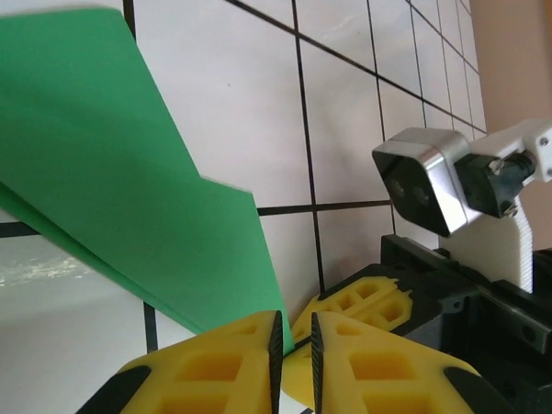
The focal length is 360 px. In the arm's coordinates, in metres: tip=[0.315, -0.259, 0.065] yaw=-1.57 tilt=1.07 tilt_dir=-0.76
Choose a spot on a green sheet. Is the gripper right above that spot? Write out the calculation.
Green sheet: at (98, 173)
Where the gripper would land: (171, 313)
Gap right in the image ≈ -0.031 m
Gap up in the image ≈ 0.044 m
Image right, in the arm's axes = (cos(yaw), sin(yaw)) = (cos(-1.57), sin(-1.57)) = (0.001, -1.000)
Image up, in the arm's axes = (-sin(yaw), cos(yaw)) = (1.000, 0.001)
Move = gap right × image right + gap up × image up = -0.031 × (0.001, -1.000) + 0.044 × (1.000, 0.001) = (0.044, 0.031) m
Goal = tip + move = (0.315, -0.259) + (0.044, 0.031) = (0.359, -0.228) m
Distance to move = √(0.044² + 0.031²) = 0.054 m
Lined up (within 0.02 m)? 0.054 ≥ 0.02, so no
